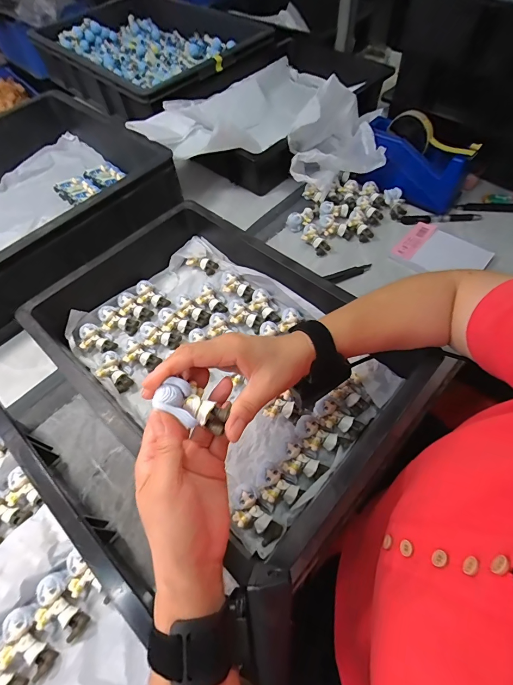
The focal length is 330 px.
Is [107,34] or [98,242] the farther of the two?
[107,34]

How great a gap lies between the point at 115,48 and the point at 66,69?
0.446ft

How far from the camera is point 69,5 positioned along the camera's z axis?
1.295 metres

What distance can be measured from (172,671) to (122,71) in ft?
3.532

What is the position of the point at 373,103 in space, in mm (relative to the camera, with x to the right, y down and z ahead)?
(225, -459, 642)

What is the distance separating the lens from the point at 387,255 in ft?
1.807

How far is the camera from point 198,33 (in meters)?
0.847

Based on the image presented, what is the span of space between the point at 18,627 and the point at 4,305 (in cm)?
39.8

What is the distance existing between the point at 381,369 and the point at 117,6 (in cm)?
123.4

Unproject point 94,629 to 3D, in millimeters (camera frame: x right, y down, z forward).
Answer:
(-160, 283, 330)

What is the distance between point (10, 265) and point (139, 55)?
699mm

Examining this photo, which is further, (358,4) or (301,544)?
(358,4)

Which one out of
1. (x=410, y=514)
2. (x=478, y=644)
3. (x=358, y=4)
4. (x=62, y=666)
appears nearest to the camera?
(x=478, y=644)

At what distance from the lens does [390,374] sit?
425mm

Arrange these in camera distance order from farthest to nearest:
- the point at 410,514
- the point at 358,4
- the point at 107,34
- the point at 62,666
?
1. the point at 107,34
2. the point at 358,4
3. the point at 62,666
4. the point at 410,514

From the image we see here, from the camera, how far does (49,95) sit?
670mm

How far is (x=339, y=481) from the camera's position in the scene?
0.306 m

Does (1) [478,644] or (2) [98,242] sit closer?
(1) [478,644]

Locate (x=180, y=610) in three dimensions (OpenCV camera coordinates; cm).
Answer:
(-4.8, 16.8, 21.0)

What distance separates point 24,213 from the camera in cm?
69.5

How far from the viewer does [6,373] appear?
0.496 m

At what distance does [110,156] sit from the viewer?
0.689m

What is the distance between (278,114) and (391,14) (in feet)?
1.036
